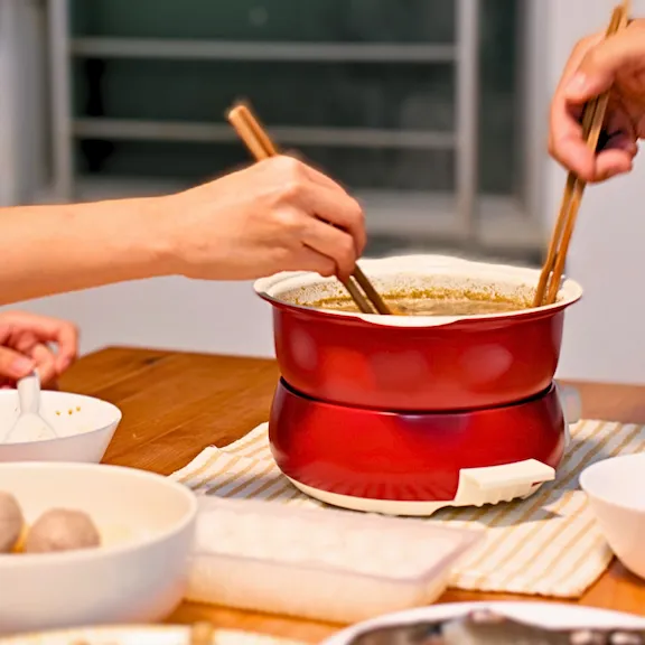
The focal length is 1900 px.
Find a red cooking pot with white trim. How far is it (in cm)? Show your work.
Pixel: (417, 340)
Edge pixels: (276, 336), (560, 340)
Size in pixels = sqrt((560 - 276)^2 + (340 - 336)^2) = 284 px
True size: about 19.4 cm
Distance = focal length * true size / size in pixels = 1900 * 19.4 / 284 = 129.8 cm
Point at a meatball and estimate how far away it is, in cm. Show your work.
Pixel: (62, 532)
Edge pixels: (27, 536), (95, 527)
Size in pixels = sqrt((95 - 27)^2 + (536 - 527)^2) = 69 px
True size: about 3.8 cm
Distance = focal length * true size / size in pixels = 1900 * 3.8 / 69 = 104.6 cm
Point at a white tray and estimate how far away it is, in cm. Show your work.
Pixel: (319, 560)
Edge pixels: (194, 555), (454, 564)
Size in pixels = sqrt((454 - 194)^2 + (564 - 555)^2) = 260 px
True size: about 15.6 cm
Distance = focal length * true size / size in pixels = 1900 * 15.6 / 260 = 114.0 cm
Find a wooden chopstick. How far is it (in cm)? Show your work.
Pixel: (576, 186)
Edge pixels: (540, 305), (627, 0)
Size in pixels = sqrt((627 - 540)^2 + (305 - 0)^2) = 317 px
True size: about 23.1 cm
Distance = focal length * true size / size in pixels = 1900 * 23.1 / 317 = 138.5 cm
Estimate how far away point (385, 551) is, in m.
1.155
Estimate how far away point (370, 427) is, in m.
1.296
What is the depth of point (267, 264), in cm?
126.0
